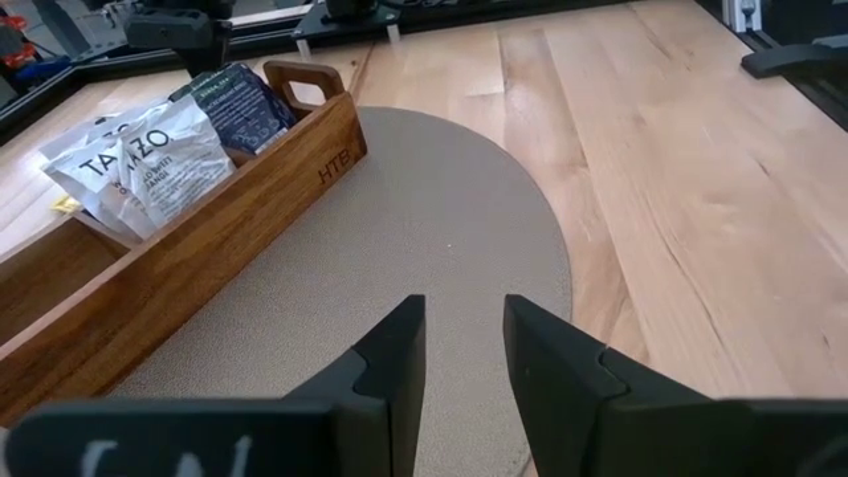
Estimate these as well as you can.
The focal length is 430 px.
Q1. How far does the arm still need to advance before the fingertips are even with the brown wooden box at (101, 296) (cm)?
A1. Still 7.5 centimeters.

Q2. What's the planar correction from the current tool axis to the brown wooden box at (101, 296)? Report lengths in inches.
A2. It's 6.2 inches to the left and 1.3 inches down in the gripper's frame.

